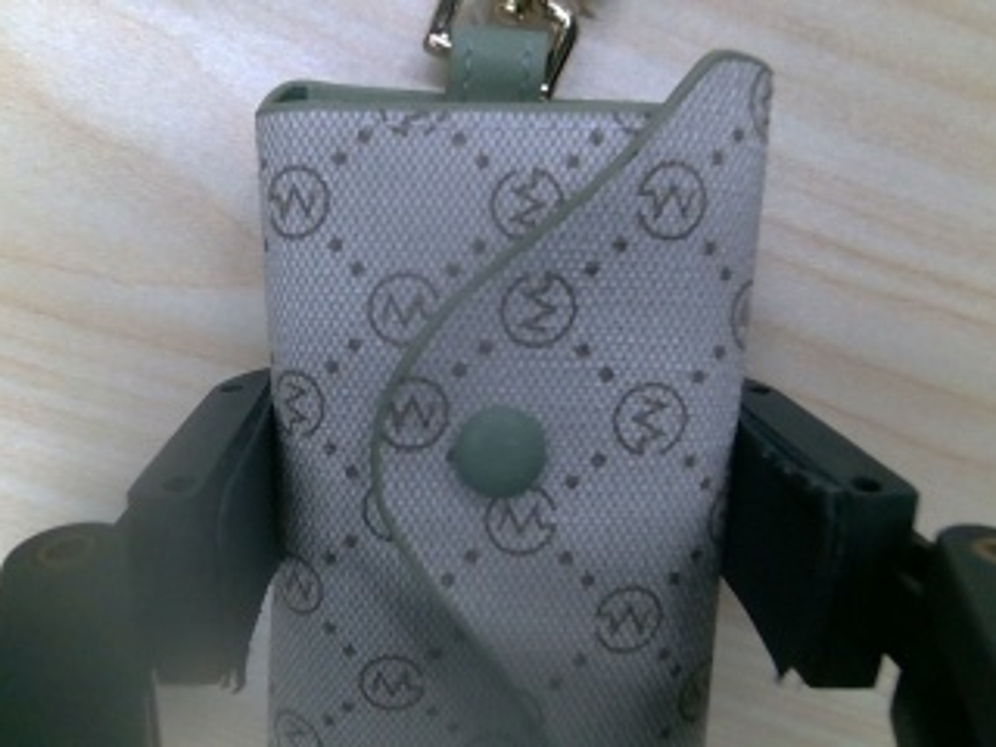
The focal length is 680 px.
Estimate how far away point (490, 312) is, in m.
0.072
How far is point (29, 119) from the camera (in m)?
0.101
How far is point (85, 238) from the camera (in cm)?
10.4
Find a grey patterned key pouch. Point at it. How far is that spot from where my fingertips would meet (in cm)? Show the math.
Where the fingertips would meet: at (478, 412), depth ≈ 11.2 cm
Grey patterned key pouch: at (512, 241), depth ≈ 7.1 cm
Forward = object depth − fingertip depth = 7.1 − 11.2 = -4.1 cm
Right of the fingertips ≈ 0.0 cm
Down from the fingertips ≈ -2.0 cm
Straight-line distance = √(forward² + right² + down²) = √((-4.1)² + 0.0² + (-2.0)²) = 4.6 cm
